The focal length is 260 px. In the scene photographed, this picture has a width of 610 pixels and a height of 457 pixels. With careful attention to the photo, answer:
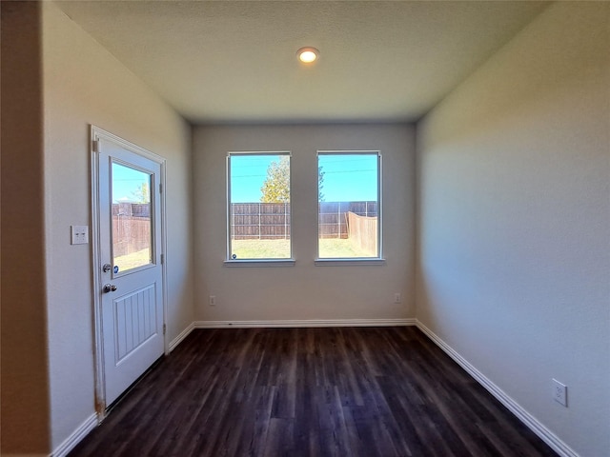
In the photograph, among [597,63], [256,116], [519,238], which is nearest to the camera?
[597,63]

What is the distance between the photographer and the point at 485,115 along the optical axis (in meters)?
2.10

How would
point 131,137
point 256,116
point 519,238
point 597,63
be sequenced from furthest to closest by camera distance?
point 256,116 → point 131,137 → point 519,238 → point 597,63

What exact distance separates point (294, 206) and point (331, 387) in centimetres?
205

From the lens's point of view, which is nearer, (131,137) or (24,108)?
(24,108)

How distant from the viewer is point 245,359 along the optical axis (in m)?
2.60

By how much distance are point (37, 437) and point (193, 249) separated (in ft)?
6.96

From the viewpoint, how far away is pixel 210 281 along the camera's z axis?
11.1ft

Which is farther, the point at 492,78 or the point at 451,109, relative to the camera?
the point at 451,109

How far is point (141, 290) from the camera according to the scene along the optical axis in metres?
2.33

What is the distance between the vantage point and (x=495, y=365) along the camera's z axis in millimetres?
2014

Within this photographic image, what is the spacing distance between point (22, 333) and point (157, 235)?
4.16ft

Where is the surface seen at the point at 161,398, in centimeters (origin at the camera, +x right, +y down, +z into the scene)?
(-111, 132, 202)

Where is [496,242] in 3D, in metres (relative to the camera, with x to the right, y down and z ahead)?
(1.47, 0.11, 2.00)

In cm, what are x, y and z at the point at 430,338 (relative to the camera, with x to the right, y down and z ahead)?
(145, 127, 301)

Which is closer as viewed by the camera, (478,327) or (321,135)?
(478,327)

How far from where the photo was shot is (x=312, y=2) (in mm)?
1516

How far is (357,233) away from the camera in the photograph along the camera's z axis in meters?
3.46

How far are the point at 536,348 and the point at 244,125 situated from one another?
3481 mm

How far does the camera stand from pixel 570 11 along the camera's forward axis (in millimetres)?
1426

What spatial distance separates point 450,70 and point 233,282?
10.5ft

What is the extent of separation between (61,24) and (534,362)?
3.60 metres

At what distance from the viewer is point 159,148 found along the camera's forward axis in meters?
2.62
